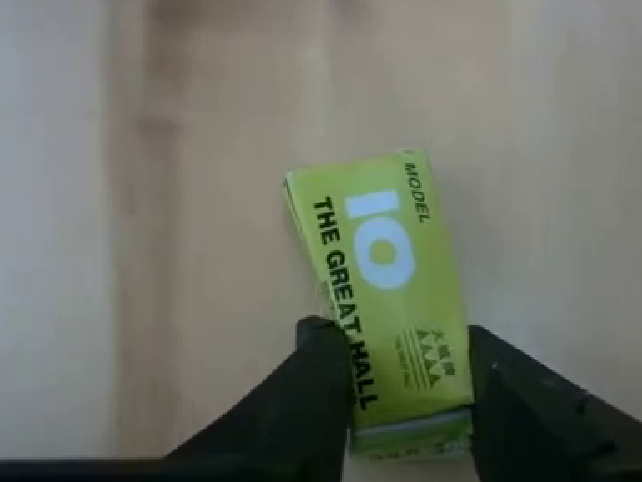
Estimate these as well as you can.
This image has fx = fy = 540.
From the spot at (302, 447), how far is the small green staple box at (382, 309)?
0.041 m
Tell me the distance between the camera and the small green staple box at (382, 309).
0.098 m
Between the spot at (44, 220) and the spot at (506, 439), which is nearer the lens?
the spot at (506, 439)
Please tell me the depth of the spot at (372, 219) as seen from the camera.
0.105 m
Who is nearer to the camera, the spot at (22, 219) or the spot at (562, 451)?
the spot at (562, 451)
